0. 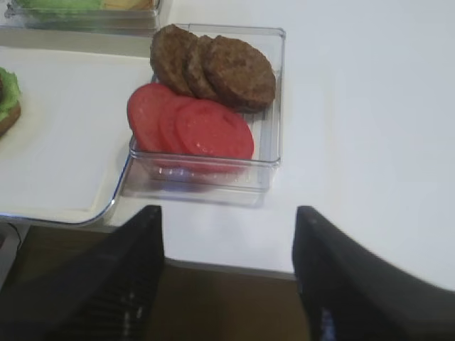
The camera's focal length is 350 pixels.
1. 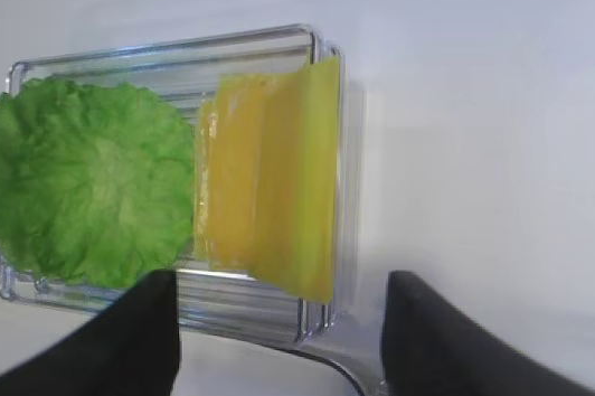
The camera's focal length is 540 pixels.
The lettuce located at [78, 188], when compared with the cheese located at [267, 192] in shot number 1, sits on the left.
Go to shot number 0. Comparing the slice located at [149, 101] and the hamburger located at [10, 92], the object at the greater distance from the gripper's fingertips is the hamburger.
